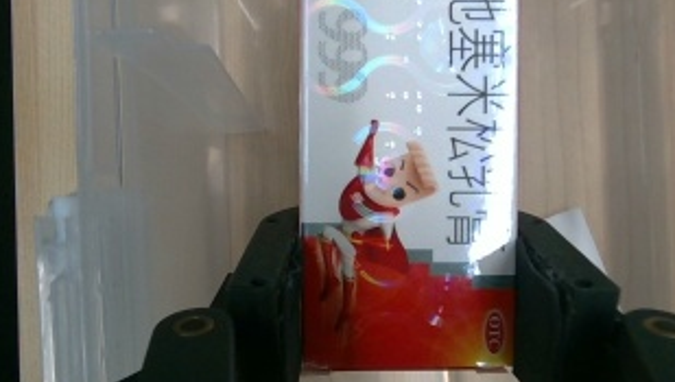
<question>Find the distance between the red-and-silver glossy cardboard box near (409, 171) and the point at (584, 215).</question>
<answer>About 0.142 m.</answer>
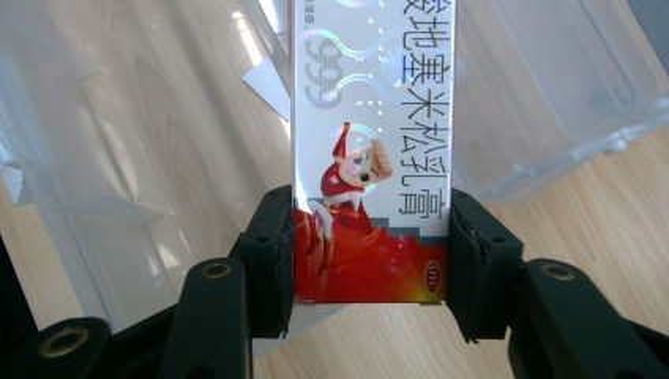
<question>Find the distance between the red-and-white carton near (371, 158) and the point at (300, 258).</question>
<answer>About 0.032 m.</answer>
